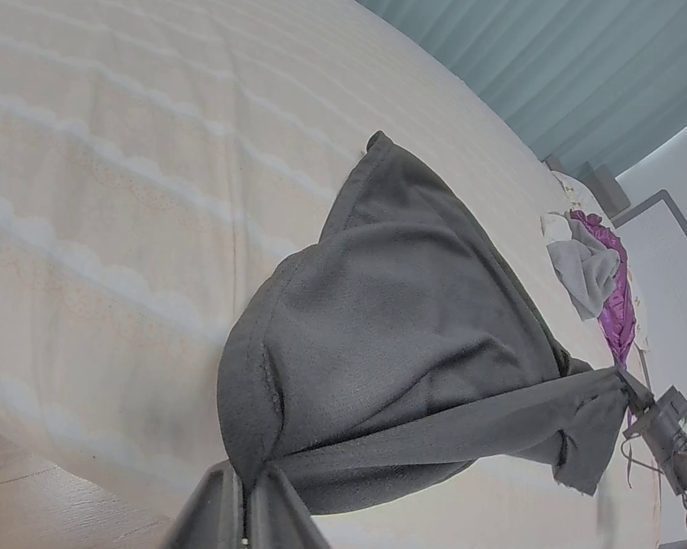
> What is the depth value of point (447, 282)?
11.6in.
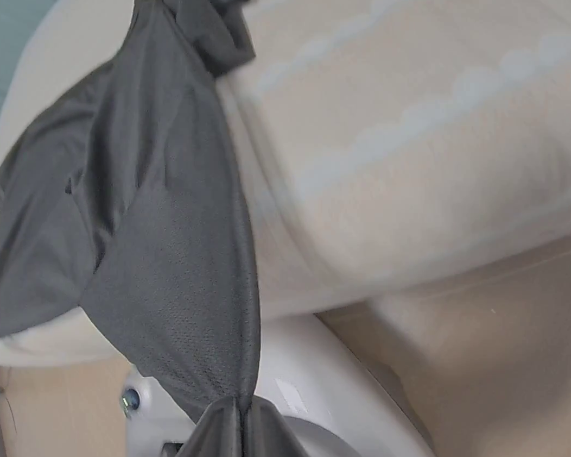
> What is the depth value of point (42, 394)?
35.0in.
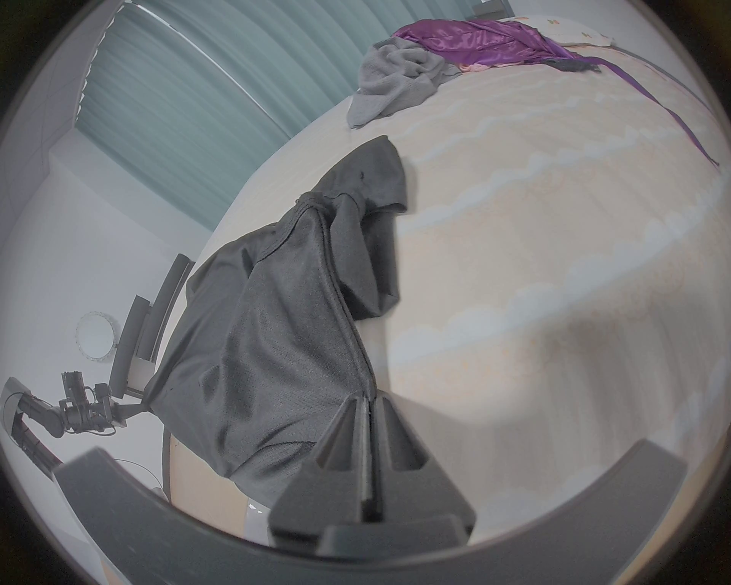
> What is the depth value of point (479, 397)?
2.5in.
